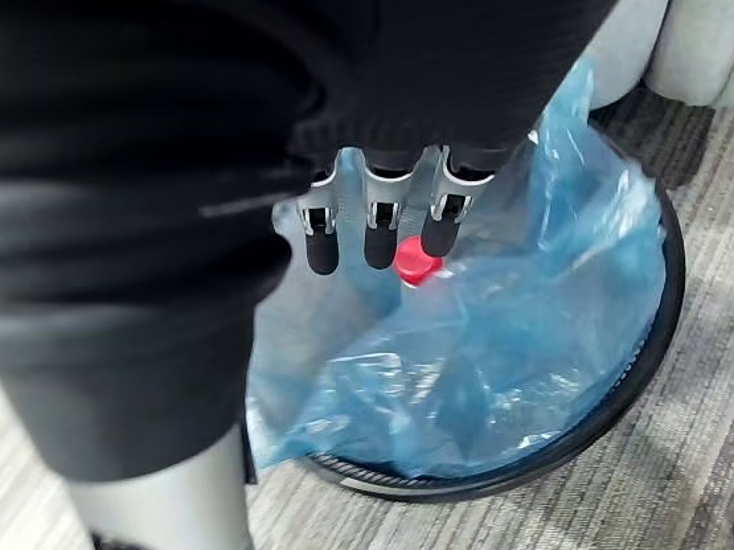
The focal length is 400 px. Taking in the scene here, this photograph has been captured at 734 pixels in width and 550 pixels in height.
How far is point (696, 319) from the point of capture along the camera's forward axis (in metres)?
0.354

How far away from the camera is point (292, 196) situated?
0.064 metres

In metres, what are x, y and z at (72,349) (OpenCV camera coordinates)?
(-0.038, 0.010, 0.050)

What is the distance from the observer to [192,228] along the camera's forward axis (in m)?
0.053

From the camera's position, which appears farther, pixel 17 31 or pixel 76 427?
pixel 76 427

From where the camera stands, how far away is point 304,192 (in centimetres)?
6.6

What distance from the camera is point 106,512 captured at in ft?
0.234

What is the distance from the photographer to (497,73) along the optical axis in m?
0.066

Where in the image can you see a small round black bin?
(500, 481)

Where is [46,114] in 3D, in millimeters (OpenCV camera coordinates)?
(-33, -17, 40)

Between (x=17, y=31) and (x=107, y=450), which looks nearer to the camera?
(x=17, y=31)

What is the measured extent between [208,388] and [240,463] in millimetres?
27

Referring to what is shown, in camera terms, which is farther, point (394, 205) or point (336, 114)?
point (394, 205)

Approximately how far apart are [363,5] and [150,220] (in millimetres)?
37

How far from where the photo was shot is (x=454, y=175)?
13.1cm

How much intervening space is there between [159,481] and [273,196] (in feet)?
0.182

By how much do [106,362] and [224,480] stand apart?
40mm

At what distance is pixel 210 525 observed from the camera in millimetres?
79
